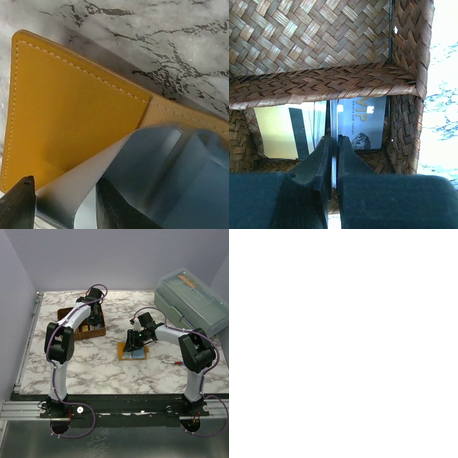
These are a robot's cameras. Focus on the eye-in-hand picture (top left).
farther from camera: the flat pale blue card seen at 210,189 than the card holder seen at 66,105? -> no
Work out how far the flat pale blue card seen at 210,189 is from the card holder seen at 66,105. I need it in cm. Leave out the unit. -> 6.3
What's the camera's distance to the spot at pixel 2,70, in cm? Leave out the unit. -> 17.7
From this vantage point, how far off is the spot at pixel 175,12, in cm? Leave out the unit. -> 11.3
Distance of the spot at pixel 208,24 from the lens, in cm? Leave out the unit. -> 10.9
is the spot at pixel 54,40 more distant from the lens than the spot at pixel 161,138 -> yes
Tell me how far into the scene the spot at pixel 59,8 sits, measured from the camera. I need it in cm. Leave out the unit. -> 14.0
